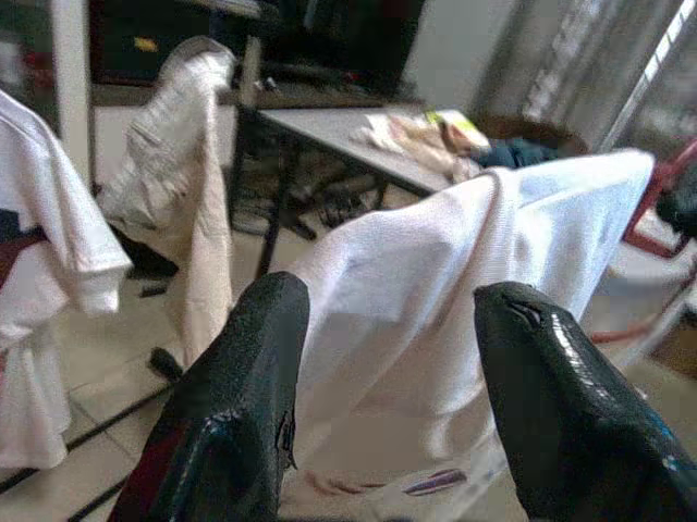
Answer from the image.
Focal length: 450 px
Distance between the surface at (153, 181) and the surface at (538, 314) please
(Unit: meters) Just about 0.619m.
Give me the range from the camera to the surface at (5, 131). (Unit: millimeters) The surface at (5, 131) sits about 382mm away.
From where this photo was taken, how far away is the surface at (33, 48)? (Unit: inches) I'd estimate 37.3in.
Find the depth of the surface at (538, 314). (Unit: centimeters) Maybe 7.5cm.
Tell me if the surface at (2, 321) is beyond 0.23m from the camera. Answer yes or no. yes
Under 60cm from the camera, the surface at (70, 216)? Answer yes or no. yes
